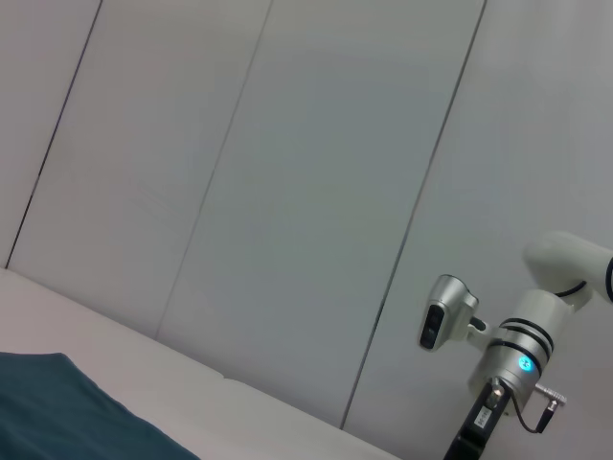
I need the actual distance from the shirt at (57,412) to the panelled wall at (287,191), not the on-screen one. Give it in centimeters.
55 cm
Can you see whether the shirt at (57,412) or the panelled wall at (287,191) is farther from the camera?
the panelled wall
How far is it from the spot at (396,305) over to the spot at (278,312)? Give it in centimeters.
20 cm
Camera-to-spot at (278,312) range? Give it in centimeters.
98 cm
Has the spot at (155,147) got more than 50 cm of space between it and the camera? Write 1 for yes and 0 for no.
1
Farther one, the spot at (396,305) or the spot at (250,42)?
the spot at (250,42)
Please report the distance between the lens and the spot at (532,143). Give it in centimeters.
88 cm
